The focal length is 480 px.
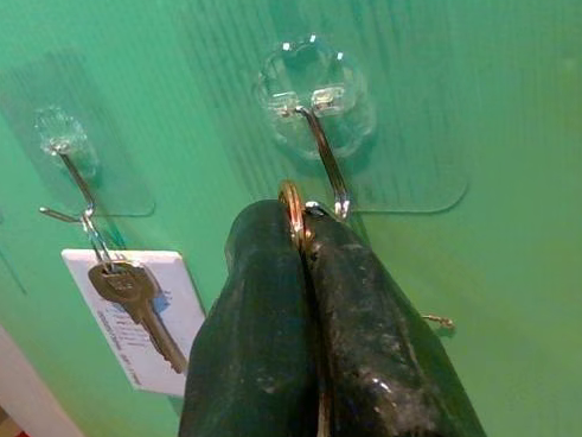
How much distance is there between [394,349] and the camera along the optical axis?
6.2cm

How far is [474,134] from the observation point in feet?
0.305

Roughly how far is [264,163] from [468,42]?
0.050m

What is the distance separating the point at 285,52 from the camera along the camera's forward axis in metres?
0.099

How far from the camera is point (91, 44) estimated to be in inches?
4.34

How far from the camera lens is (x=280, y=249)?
78 millimetres

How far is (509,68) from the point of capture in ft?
0.277

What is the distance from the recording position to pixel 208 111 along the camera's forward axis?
109 mm

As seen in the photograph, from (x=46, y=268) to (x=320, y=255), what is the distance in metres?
0.153

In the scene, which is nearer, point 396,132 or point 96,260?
point 396,132

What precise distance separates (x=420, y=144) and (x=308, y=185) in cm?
2.9

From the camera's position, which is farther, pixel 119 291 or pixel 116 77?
pixel 119 291

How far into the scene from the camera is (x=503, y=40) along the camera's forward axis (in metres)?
0.083

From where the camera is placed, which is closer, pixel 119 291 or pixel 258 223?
pixel 258 223

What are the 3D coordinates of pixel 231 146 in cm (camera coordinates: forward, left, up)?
(11.3, 1.4, 1.7)

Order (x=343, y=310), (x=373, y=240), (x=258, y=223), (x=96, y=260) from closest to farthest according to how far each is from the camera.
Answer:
1. (x=343, y=310)
2. (x=258, y=223)
3. (x=373, y=240)
4. (x=96, y=260)

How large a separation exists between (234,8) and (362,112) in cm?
3.4

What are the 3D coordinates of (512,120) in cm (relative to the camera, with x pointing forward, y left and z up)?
(8.9, -4.0, 1.8)

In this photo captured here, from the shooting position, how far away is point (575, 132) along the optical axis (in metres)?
0.087

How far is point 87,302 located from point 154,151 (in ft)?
0.270

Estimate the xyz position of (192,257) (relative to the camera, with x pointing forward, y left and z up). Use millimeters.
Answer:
(143, 30, -12)

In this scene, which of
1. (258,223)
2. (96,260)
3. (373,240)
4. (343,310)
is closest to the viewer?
(343,310)

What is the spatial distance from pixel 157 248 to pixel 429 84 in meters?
0.097
